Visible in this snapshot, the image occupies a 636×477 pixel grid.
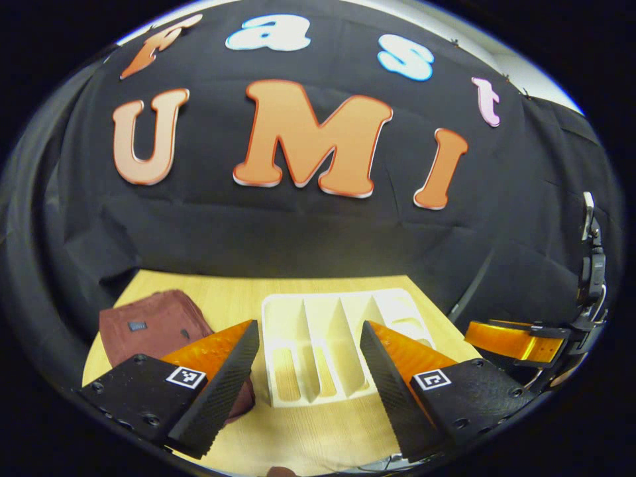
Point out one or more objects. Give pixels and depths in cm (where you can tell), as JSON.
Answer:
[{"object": "white bookshelf", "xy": [340, 330]}, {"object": "dark red schoolbag", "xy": [148, 328], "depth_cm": 32.3}]

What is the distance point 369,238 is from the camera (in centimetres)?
63.7

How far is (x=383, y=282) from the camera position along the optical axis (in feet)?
2.382

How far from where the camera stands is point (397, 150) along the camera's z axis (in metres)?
0.474

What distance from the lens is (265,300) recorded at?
38.5cm

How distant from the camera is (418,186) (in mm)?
533

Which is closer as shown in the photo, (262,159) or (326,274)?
(262,159)

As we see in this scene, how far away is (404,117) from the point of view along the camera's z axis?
0.418 meters

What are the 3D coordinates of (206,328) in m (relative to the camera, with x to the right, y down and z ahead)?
(-0.243, 0.226, 0.379)

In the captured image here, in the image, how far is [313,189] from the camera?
1.695 ft

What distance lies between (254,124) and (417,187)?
0.460 m

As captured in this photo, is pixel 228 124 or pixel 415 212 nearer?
pixel 228 124

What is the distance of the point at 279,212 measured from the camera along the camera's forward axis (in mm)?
541

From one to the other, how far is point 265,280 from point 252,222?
24.7 centimetres

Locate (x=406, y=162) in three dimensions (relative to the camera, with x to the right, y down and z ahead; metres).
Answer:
(0.235, -0.227, 0.493)

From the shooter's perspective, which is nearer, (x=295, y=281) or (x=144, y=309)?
(x=144, y=309)

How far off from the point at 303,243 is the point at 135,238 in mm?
550

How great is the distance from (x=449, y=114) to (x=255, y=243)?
2.288ft
